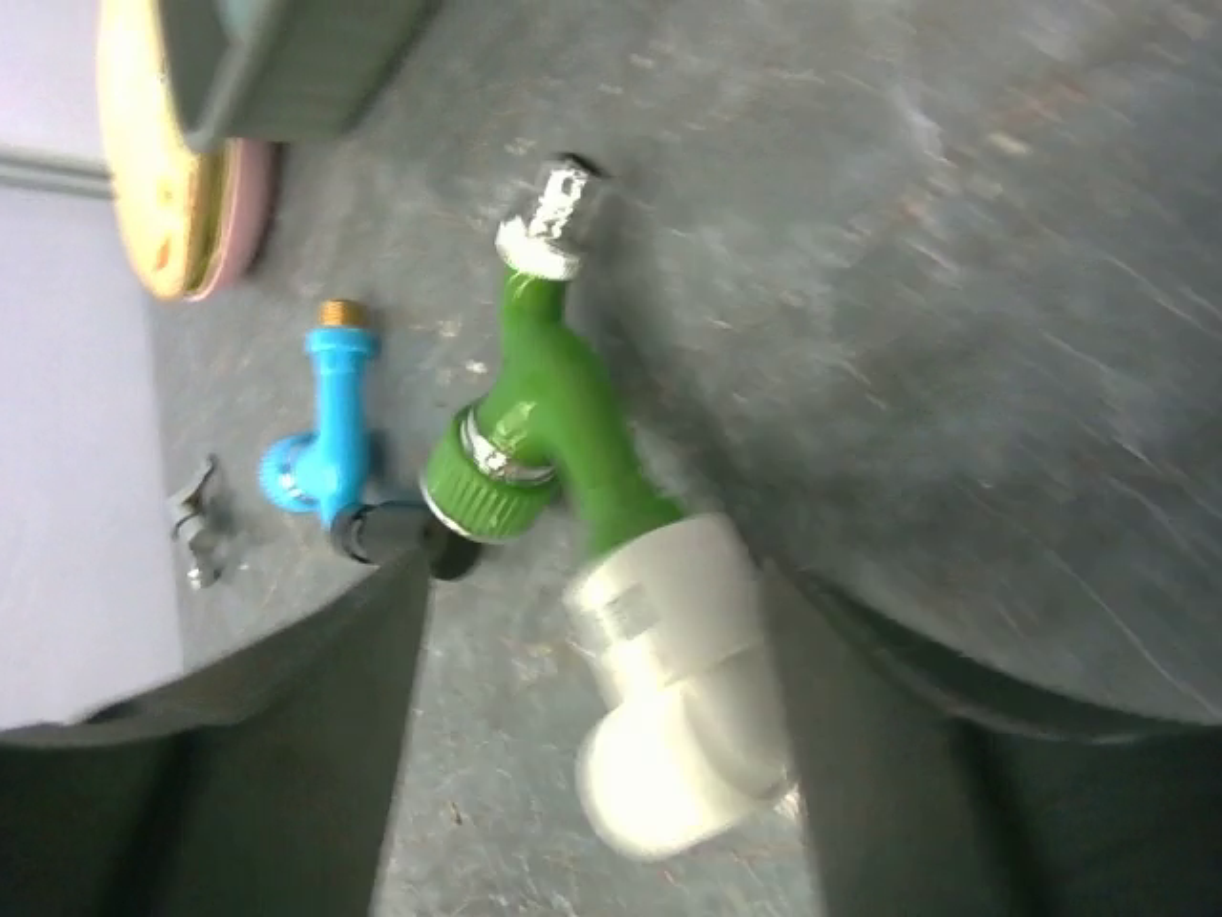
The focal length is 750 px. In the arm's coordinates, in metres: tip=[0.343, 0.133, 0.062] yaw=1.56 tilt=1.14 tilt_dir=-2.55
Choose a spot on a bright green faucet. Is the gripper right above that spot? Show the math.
Bright green faucet: at (548, 428)
Spot straight below the gripper: (637, 559)
Offset right in the picture ≈ -0.039 m
Offset up in the picture ≈ 0.029 m
Picture right, in the arm's axes = (cos(yaw), sin(yaw)) = (cos(1.56), sin(1.56)) = (0.011, 1.000)
Picture up, in the arm's axes = (-sin(yaw), cos(yaw)) = (-1.000, 0.011)
Move = offset right · picture right + offset up · picture up = -0.039 · (0.011, 1.000) + 0.029 · (-1.000, 0.011) = (-0.029, -0.039) m
Target = tip + move = (0.343, 0.133) + (-0.029, -0.039) = (0.314, 0.094) m
Distance to move = √((-0.029)² + (-0.039)²) = 0.049 m
Lined up (within 0.02 m)? 0.049 ≥ 0.02, so no
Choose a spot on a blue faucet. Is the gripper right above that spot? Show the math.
Blue faucet: at (312, 472)
Spot straight below the gripper: (637, 559)
Offset right in the picture ≈ -0.211 m
Offset up in the picture ≈ 0.014 m
Picture right, in the arm's axes = (cos(yaw), sin(yaw)) = (cos(1.56), sin(1.56)) = (0.011, 1.000)
Picture up, in the arm's axes = (-sin(yaw), cos(yaw)) = (-1.000, 0.011)
Move = offset right · picture right + offset up · picture up = -0.211 · (0.011, 1.000) + 0.014 · (-1.000, 0.011) = (-0.016, -0.211) m
Target = tip + move = (0.343, 0.133) + (-0.016, -0.211) = (0.327, -0.078) m
Distance to move = √((-0.016)² + (-0.211)²) = 0.212 m
Lined up (within 0.02 m)? 0.212 ≥ 0.02, so no
